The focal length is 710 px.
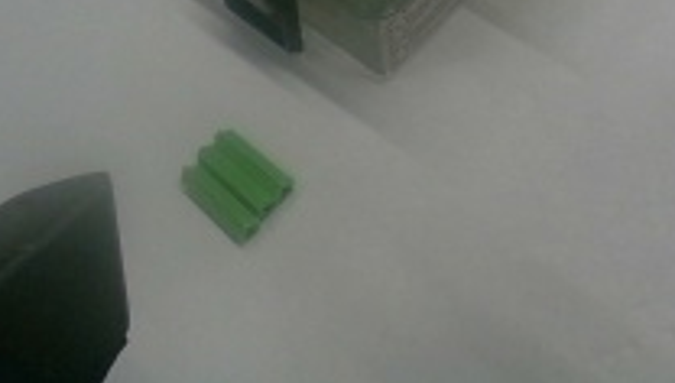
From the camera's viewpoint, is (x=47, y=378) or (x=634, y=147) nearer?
(x=47, y=378)

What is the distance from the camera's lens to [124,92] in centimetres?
20.4

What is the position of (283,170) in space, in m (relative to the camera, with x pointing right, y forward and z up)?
(-0.014, 0.187, 0.006)

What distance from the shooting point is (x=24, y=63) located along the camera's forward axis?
0.213 m

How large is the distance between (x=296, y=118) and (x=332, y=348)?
0.205 ft

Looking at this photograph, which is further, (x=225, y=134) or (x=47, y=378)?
(x=225, y=134)

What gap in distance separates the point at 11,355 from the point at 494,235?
125mm

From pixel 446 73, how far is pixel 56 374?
0.453 feet

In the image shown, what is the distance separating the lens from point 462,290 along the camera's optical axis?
170 millimetres

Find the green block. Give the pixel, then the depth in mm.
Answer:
(238,186), 181 mm

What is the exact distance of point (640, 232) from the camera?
0.168 metres

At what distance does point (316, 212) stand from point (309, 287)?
0.063 ft

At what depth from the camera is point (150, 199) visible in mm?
190

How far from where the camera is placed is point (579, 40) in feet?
0.620

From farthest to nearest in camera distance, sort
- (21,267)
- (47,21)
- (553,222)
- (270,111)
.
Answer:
(47,21) → (270,111) → (553,222) → (21,267)

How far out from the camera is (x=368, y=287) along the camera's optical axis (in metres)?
0.173

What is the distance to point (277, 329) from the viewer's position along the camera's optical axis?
17.3cm

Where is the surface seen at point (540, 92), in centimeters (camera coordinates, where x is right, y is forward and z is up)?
(5.5, 18.5, 2.7)
